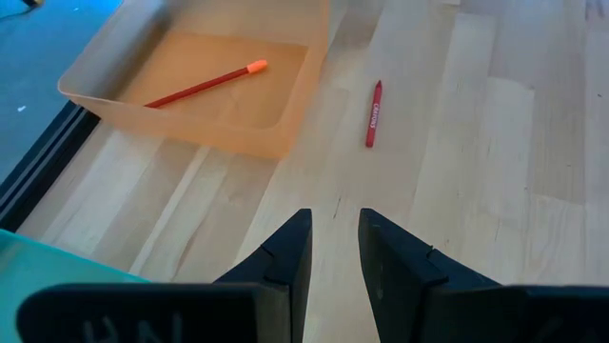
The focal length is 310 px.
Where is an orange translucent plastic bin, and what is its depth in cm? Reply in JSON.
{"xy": [169, 43], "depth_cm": 42.9}
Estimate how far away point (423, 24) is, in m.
0.39
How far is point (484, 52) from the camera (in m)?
0.36
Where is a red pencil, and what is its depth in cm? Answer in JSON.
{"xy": [375, 110], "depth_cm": 33.7}
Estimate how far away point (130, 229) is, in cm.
31.1
